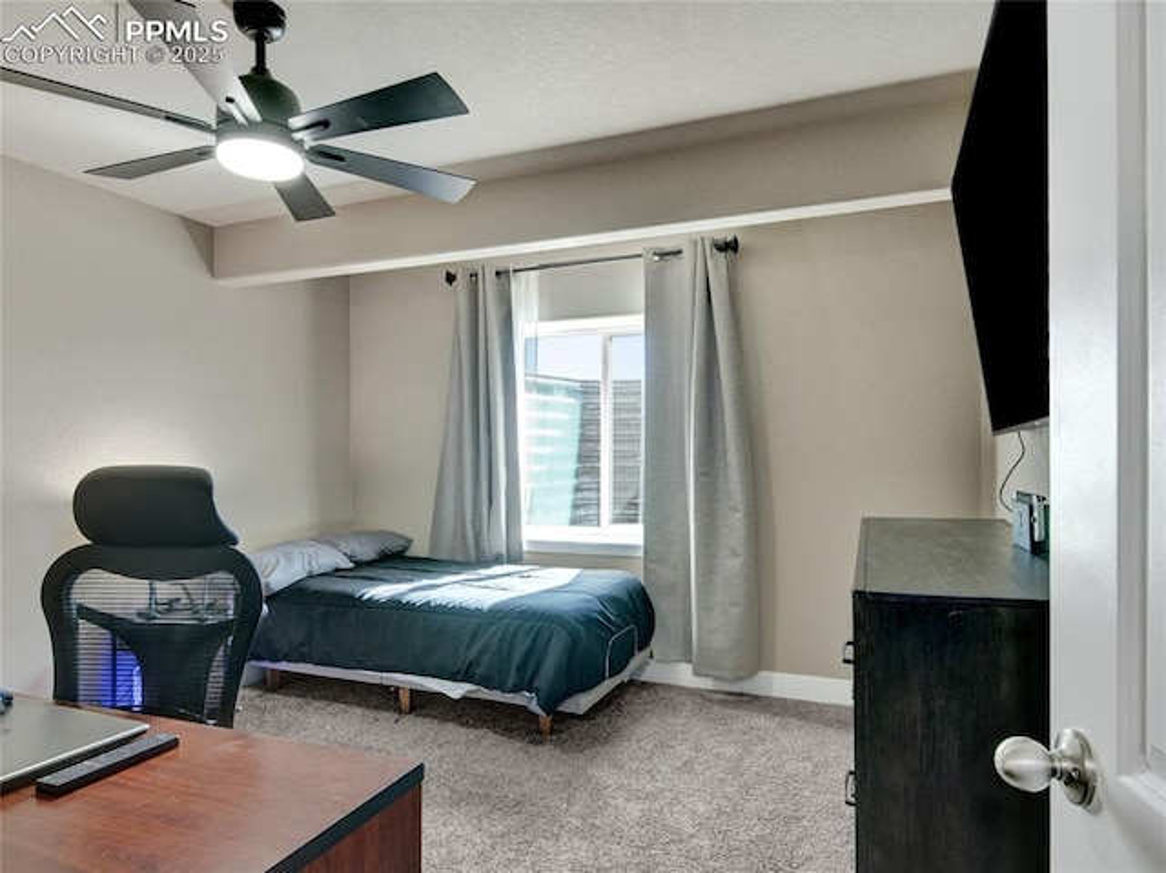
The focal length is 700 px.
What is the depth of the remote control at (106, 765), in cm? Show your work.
Edge pixels: (36, 793), (176, 736)
Actual size parallel to the image plane ≈ 23.1 cm
Size in the image = √((176 − 36)² + (793 − 736)²) = 151 px
Distance = focal length × actual size ÷ size in the image = 700 × 23.1 ÷ 151 = 107.1 cm
